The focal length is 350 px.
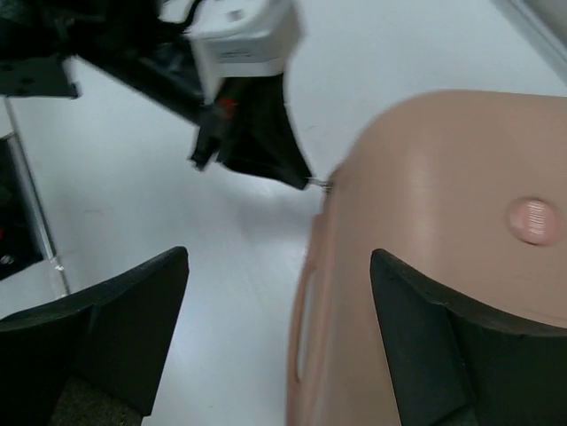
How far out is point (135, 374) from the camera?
101 millimetres

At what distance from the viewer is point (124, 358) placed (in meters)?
0.094

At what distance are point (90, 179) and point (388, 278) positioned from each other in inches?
18.96

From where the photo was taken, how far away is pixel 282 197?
0.449 m

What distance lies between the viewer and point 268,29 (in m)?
0.180

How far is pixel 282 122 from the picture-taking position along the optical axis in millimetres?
285

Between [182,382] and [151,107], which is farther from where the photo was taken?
[151,107]

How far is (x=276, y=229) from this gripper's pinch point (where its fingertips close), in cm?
29.0

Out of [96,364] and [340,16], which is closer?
[96,364]

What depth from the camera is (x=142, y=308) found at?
0.104m

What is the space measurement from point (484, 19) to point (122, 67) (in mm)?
490

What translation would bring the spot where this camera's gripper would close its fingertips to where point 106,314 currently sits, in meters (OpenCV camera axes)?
(-0.038, 0.006, -0.064)

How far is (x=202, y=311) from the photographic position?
42.5 centimetres

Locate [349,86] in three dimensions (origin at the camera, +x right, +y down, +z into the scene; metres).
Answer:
(0.087, -0.173, 0.476)

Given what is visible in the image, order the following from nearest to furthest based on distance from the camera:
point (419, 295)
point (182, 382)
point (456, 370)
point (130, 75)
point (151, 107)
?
point (456, 370) < point (419, 295) < point (130, 75) < point (182, 382) < point (151, 107)

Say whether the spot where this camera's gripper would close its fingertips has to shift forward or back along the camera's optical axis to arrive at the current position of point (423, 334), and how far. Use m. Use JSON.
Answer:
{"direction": "back", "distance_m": 0.061}

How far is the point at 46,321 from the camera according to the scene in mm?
71

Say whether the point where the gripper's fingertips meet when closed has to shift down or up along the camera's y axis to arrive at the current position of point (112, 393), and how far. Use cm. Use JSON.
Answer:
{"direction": "down", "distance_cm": 2.7}

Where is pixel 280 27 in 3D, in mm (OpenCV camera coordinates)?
(-3, -100, 188)

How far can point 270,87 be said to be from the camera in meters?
0.250

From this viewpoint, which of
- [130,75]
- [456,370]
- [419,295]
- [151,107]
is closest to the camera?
[456,370]

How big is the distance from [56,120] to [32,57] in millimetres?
354

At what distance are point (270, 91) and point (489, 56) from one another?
0.380m

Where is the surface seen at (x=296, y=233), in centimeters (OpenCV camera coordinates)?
(1.2, 2.7, 43.5)

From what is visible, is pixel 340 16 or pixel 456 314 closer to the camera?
pixel 456 314

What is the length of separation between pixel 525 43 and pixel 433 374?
1.814 ft

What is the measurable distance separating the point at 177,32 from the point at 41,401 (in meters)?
0.241
